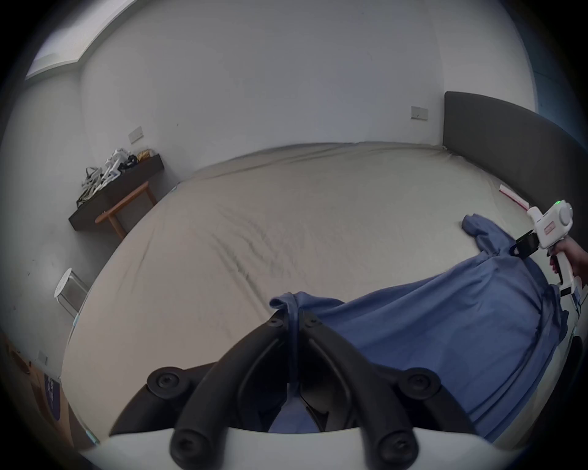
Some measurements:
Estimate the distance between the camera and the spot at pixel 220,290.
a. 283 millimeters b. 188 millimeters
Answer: a. 283 millimeters
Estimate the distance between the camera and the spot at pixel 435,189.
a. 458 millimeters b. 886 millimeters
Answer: a. 458 millimeters
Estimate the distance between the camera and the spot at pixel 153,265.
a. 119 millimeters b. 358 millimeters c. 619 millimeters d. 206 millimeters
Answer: b. 358 millimeters
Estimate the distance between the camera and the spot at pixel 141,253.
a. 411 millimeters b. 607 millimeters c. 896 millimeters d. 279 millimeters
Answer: a. 411 millimeters
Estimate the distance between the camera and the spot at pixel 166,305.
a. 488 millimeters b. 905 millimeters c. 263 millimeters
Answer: c. 263 millimeters
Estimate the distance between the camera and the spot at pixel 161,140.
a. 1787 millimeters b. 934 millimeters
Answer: b. 934 millimeters
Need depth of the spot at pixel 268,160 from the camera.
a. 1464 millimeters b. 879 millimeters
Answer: b. 879 millimeters
